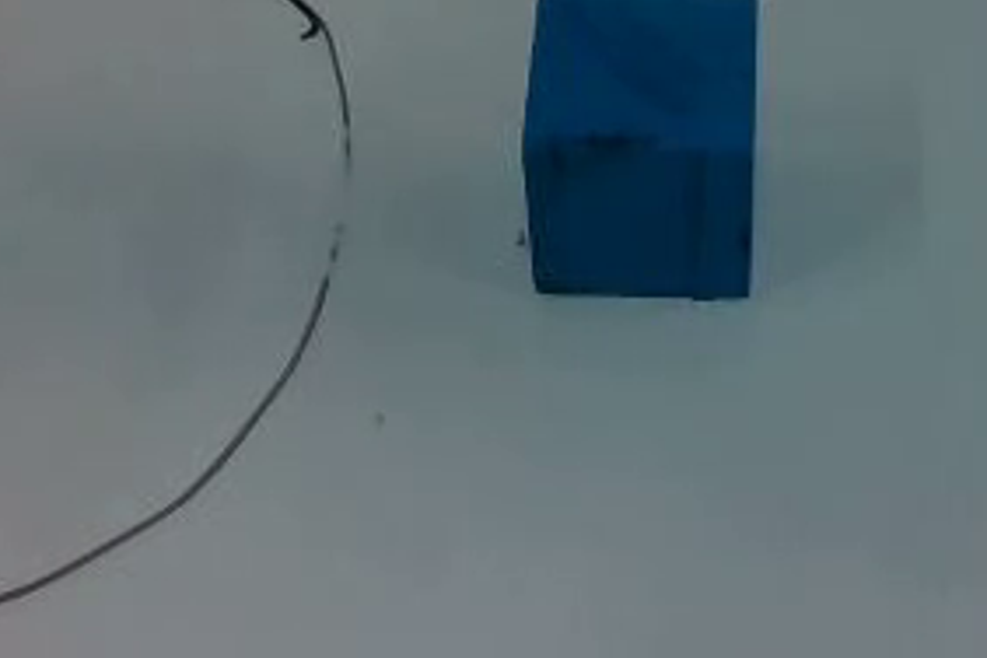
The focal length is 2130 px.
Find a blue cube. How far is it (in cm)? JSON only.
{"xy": [645, 71], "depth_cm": 45.0}
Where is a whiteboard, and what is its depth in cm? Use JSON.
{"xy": [15, 250], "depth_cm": 48.6}
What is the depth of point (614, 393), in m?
0.46
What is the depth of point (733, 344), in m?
0.47
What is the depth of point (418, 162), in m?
0.50
